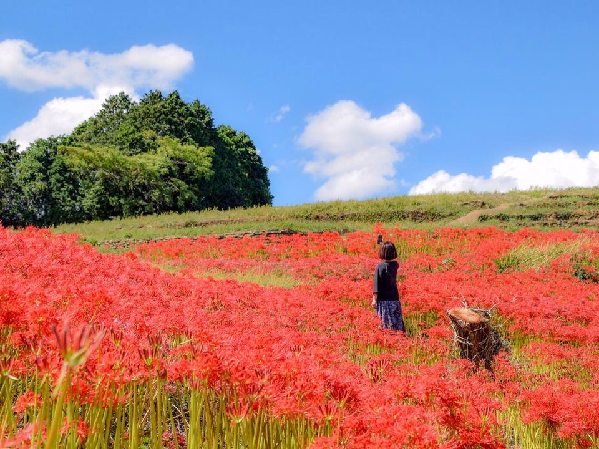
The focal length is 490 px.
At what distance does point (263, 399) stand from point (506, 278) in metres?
10.9

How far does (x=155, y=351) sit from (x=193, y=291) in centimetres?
424

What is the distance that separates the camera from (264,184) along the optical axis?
50.8 meters

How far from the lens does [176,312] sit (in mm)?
4159

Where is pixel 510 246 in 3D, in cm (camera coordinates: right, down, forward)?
(648, 66, 1518)

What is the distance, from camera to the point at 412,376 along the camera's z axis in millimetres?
2997

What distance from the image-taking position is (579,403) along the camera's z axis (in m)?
3.74

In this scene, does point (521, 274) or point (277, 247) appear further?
point (277, 247)

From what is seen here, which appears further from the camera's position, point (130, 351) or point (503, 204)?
point (503, 204)

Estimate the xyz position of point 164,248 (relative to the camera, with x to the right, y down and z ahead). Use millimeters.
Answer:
(-4472, 796, 16354)

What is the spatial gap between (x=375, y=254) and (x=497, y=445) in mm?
13815

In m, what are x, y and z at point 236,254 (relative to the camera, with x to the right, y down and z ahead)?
(-2.06, 0.98, 16.06)

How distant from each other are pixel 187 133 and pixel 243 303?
114 feet

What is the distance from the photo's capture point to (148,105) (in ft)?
127

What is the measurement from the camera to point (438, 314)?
904 cm

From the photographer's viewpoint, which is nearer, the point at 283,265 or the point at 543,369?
the point at 543,369

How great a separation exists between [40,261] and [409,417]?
14.1 feet

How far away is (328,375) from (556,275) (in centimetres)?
1194

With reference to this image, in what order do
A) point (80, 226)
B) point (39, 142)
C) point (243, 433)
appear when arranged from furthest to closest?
point (39, 142)
point (80, 226)
point (243, 433)

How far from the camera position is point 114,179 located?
34.8 meters

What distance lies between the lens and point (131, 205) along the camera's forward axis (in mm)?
35203

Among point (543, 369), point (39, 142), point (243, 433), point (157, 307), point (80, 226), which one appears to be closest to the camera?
point (243, 433)

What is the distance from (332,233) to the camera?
1836 centimetres
